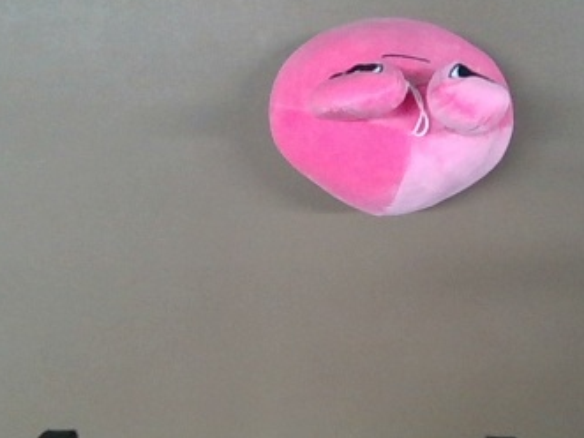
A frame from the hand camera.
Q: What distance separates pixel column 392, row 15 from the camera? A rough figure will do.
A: About 22 inches.
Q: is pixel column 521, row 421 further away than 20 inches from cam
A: Yes.
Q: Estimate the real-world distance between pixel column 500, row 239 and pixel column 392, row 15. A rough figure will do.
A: About 8 inches.
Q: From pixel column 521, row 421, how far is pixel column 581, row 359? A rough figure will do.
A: About 3 inches.
